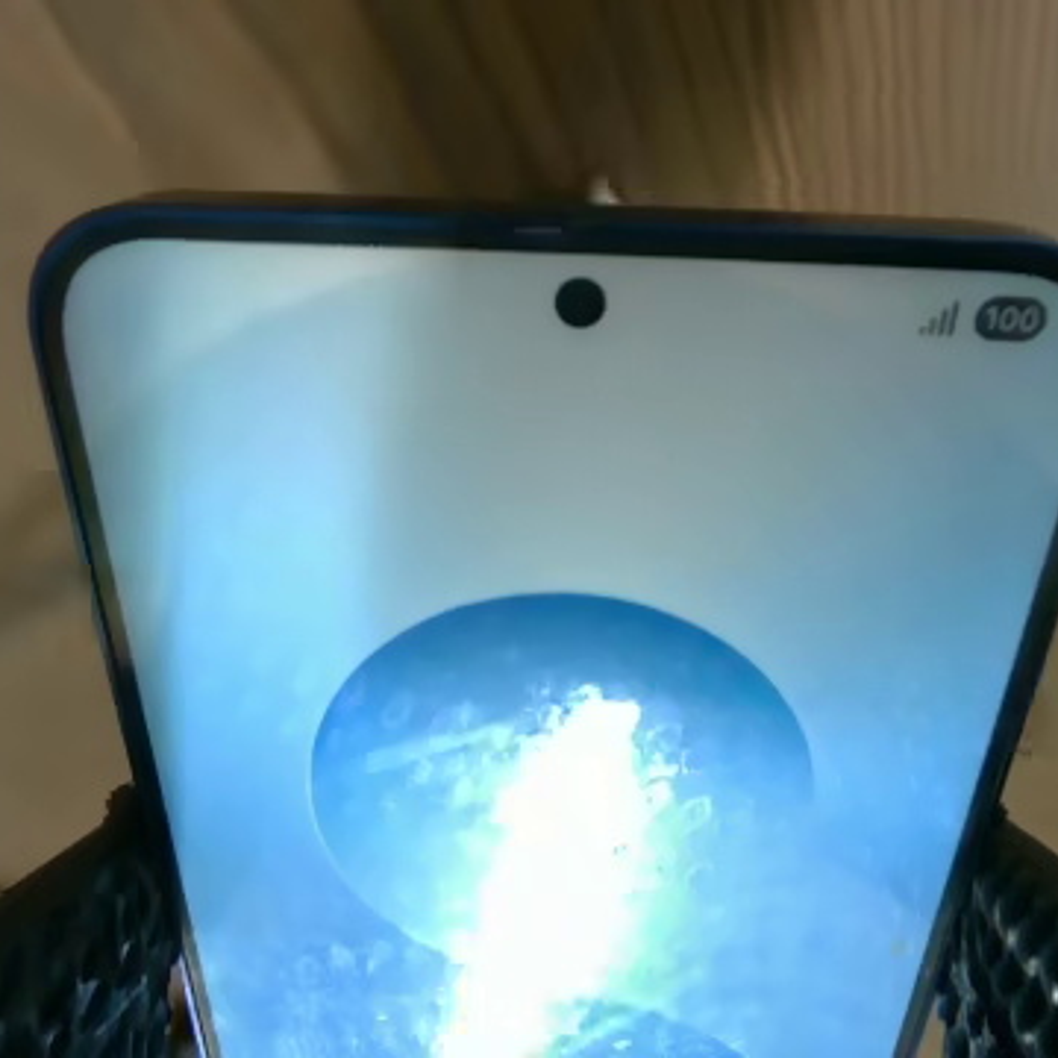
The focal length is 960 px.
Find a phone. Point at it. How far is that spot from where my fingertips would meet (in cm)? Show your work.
Where the fingertips would meet: at (559, 868), depth ≈ 9.5 cm
Phone: at (583, 495), depth ≈ 7.0 cm
Forward = object depth - fingertip depth = 7.0 - 9.5 = -2.5 cm
Right of the fingertips ≈ 0.2 cm
Down from the fingertips ≈ -3.6 cm
Total distance = √(forward² + right² + down²) = √((-2.5)² + 0.2² + (-3.6)²) = 4.4 cm
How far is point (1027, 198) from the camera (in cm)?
28.3
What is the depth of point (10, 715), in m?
0.220
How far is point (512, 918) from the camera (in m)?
0.089
